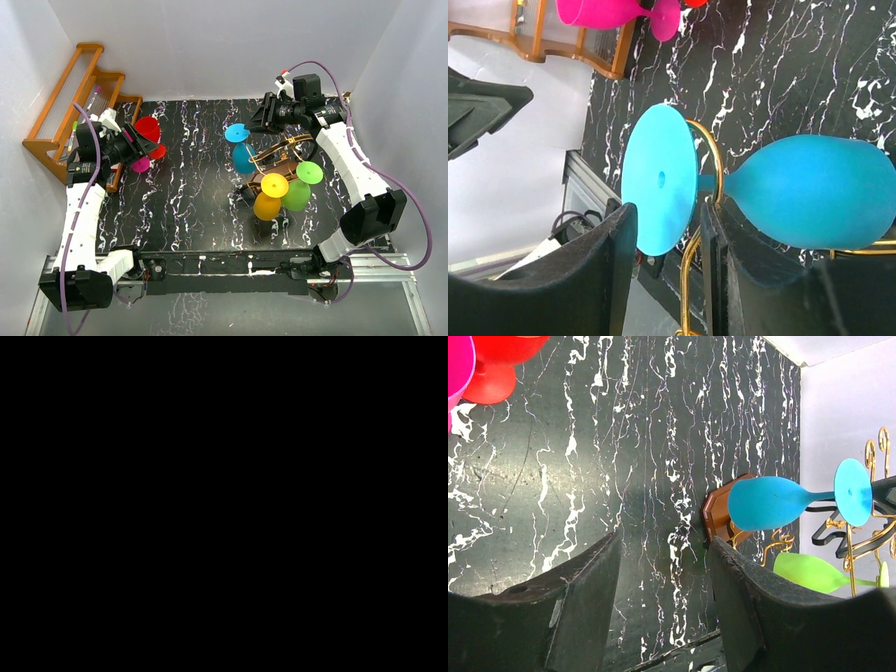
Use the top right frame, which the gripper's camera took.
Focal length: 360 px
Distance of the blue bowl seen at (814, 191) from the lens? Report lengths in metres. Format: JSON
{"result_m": 0.202}
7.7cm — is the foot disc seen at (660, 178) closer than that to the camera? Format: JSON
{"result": false}
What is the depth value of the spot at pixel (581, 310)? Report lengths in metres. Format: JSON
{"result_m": 0.073}
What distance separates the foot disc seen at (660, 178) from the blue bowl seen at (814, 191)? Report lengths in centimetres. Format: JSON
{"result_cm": 9.2}
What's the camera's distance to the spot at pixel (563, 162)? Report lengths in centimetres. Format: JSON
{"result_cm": 90.1}
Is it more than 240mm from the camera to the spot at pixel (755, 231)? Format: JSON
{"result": true}
